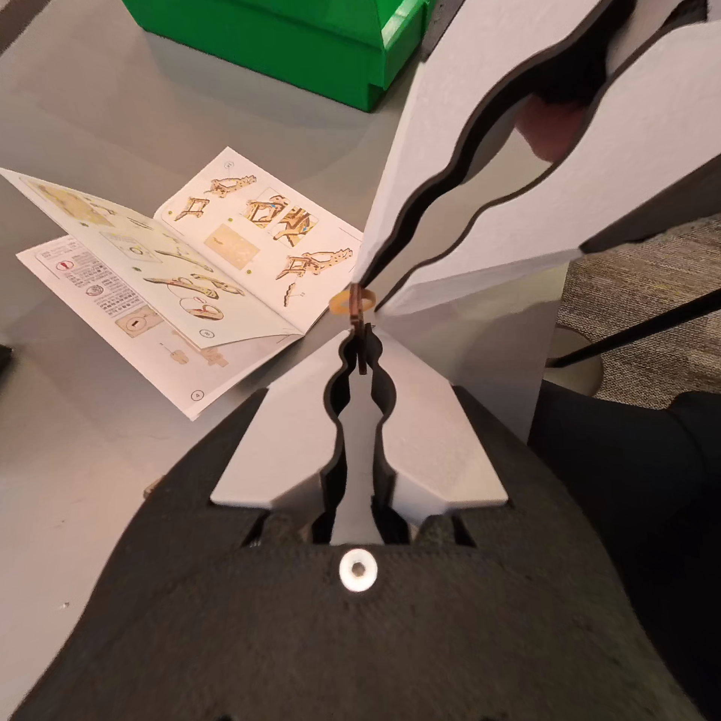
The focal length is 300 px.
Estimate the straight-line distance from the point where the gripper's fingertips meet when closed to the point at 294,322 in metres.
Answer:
0.077

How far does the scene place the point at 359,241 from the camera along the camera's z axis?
0.742 ft

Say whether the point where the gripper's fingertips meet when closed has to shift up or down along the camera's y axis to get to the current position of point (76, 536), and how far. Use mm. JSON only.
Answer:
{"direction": "down", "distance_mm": 124}

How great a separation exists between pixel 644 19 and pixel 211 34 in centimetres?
34.5

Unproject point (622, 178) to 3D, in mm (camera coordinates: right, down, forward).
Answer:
(56, -39, 65)

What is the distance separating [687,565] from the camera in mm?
152

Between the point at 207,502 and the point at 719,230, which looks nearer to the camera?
the point at 207,502

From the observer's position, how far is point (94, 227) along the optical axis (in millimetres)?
166

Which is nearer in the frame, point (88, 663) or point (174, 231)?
point (88, 663)

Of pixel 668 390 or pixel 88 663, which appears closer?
pixel 88 663

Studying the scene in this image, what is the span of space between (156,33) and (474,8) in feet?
1.320

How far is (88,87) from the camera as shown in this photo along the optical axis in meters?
0.285

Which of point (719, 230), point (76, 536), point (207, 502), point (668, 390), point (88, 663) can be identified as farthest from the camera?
point (719, 230)

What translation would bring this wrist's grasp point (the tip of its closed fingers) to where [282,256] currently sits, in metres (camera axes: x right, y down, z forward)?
(-0.059, -0.062, 0.074)

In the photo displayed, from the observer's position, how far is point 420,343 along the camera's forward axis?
0.206 m

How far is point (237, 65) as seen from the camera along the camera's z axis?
28.2 centimetres

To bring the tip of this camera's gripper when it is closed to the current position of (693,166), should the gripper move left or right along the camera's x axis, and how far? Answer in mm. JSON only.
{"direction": "right", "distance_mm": 66}

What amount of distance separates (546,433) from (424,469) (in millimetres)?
169

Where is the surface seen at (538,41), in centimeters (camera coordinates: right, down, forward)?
(3.9, -6.9, 6.6)

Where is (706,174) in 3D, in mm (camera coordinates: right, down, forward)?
(68, -36, 59)

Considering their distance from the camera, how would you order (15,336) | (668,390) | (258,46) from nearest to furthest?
(15,336)
(258,46)
(668,390)

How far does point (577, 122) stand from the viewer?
0.098 metres

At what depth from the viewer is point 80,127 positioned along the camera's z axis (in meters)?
0.273

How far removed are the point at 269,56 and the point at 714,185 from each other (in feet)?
1.087

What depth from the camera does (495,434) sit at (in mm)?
79

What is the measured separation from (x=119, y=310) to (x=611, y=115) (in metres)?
0.232

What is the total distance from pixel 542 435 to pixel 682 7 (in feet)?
0.618
